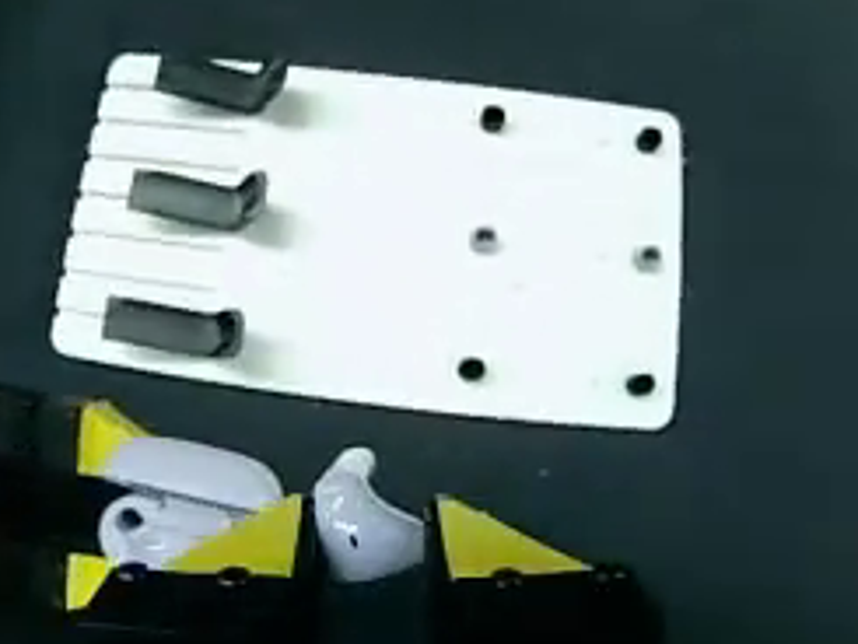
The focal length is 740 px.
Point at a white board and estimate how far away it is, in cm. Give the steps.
Location: (439, 264)
Edges: (360, 400), (394, 77)
Size in the image = sqrt((394 - 360)^2 + (400 - 77)^2) = 325 px
Real size: about 15.8 cm
Distance = focal length * real size / size in the image = 740 * 15.8 / 325 = 36.0 cm
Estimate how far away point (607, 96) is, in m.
0.370
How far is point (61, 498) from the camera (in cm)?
19.2
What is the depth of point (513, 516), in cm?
31.8
